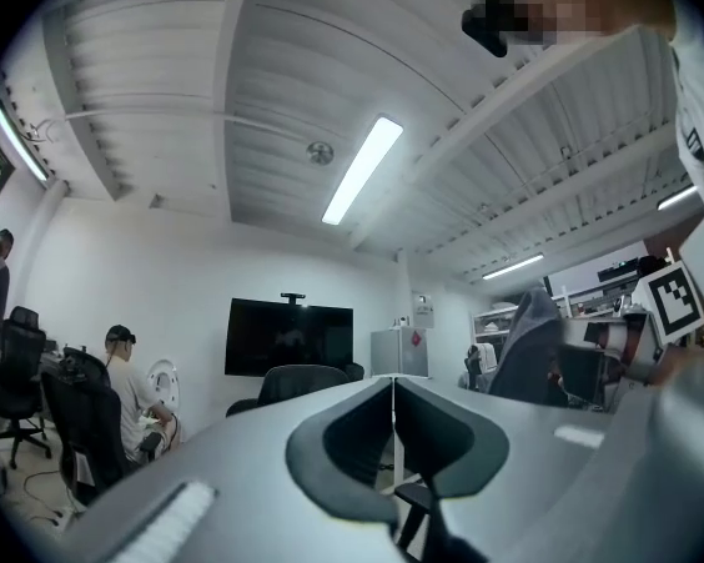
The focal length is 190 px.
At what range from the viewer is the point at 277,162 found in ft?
6.733

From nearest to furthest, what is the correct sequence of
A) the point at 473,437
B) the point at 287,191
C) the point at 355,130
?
1. the point at 473,437
2. the point at 355,130
3. the point at 287,191

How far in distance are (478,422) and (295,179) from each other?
2741 mm

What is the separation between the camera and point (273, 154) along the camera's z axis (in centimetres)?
194.3

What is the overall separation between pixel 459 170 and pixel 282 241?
8.983 feet

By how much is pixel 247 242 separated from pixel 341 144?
1918 millimetres

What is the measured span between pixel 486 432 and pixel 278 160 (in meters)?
2.666

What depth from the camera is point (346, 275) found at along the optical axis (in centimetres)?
322.0

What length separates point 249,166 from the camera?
2.052 meters

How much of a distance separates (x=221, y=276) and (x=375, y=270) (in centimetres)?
251.6

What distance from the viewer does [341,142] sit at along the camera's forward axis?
6.099 feet

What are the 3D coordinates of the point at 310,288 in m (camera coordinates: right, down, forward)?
(-0.644, 0.113, 2.874)

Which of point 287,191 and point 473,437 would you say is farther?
point 287,191

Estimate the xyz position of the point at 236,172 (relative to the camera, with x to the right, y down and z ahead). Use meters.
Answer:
(-1.519, -1.417, 2.099)

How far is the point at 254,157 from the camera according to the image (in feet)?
6.421

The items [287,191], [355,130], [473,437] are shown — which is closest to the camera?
[473,437]

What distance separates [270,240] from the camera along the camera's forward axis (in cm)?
285.2

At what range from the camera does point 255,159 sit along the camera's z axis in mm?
1973

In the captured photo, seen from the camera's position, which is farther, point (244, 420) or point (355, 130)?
point (355, 130)

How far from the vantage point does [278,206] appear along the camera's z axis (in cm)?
264.6

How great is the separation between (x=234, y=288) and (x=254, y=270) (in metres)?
0.389

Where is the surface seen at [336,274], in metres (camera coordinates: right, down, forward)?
(-0.262, -0.127, 3.147)

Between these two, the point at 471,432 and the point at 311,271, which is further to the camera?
the point at 311,271
